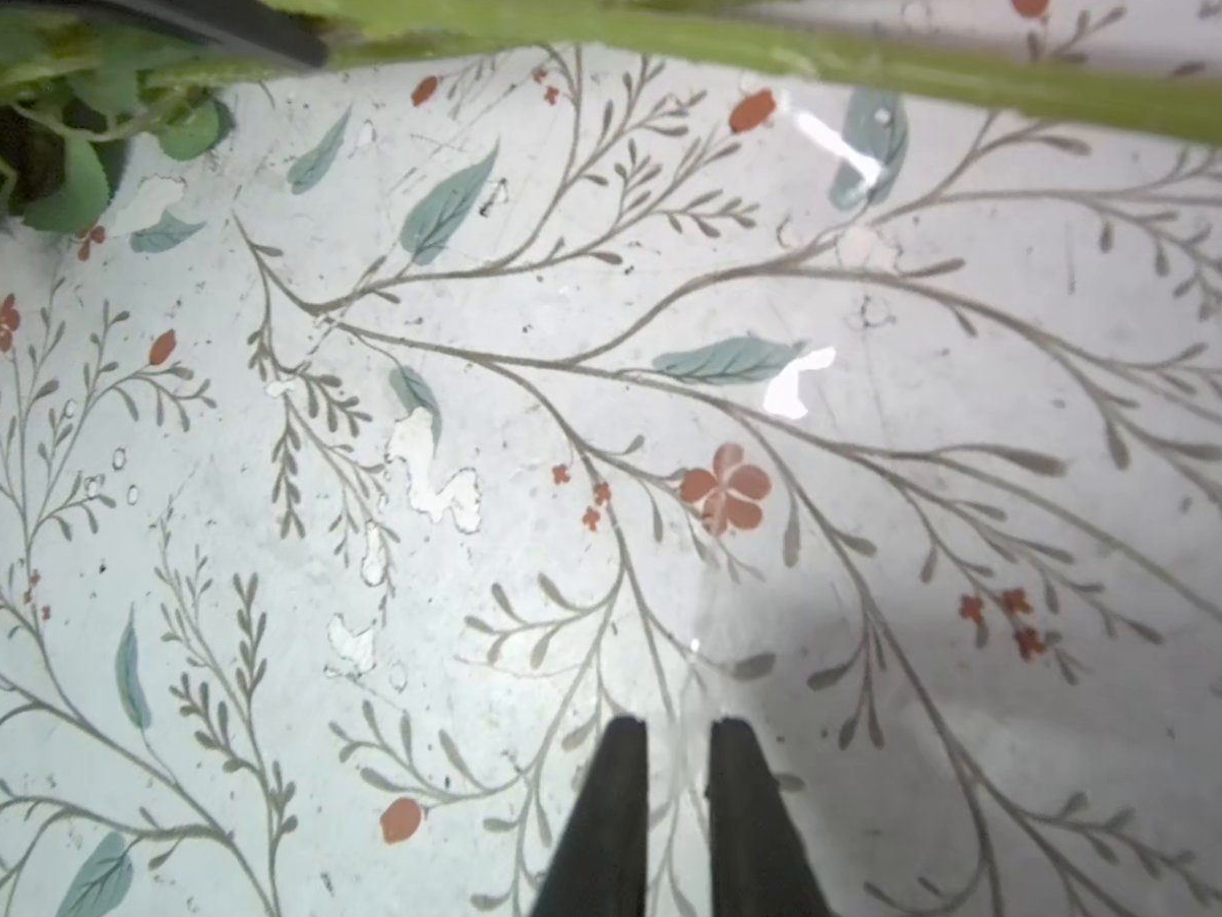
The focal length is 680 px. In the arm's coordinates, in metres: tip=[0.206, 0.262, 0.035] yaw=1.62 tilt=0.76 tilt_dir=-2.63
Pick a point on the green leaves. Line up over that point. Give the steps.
Green leaves: pixel (74, 183)
Spot straight below the gripper: (737, 719)
Offset right in the picture ≈ -0.191 m
Offset up in the picture ≈ 0.118 m
Picture right, in the arm's axes = (cos(yaw), sin(yaw)) = (cos(1.62), sin(1.62)) = (-0.049, 0.999)
Picture up, in the arm's axes = (-sin(yaw), cos(yaw)) = (-0.999, -0.049)
Move = offset right · picture right + offset up · picture up = -0.191 · (-0.049, 0.999) + 0.118 · (-0.999, -0.049) = (-0.109, -0.197) m
Target = tip + move = (0.206, 0.262) + (-0.109, -0.197) = (0.097, 0.065) m
Distance to move = √((-0.109)² + (-0.197)²) = 0.225 m
Lined up before moving (within 0.02 m)? 0.225 ≥ 0.02, so no
